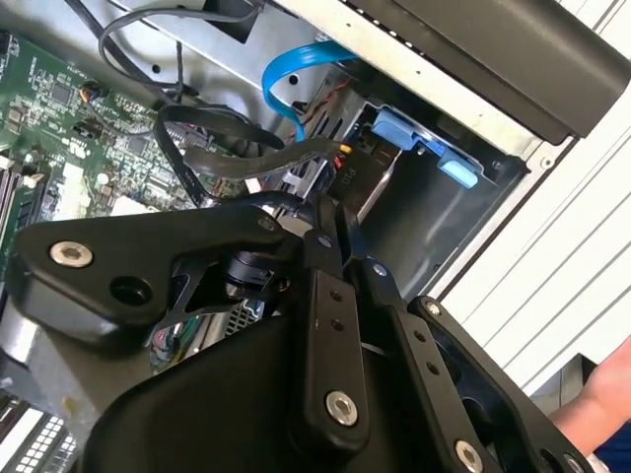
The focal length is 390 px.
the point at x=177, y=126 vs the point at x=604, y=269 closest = the point at x=177, y=126
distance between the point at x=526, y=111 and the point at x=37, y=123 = 318 millimeters
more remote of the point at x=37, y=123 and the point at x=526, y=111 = the point at x=37, y=123
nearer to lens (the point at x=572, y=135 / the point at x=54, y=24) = the point at x=572, y=135
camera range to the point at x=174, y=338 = 308 millimeters
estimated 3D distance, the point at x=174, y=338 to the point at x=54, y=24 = 241 millimeters
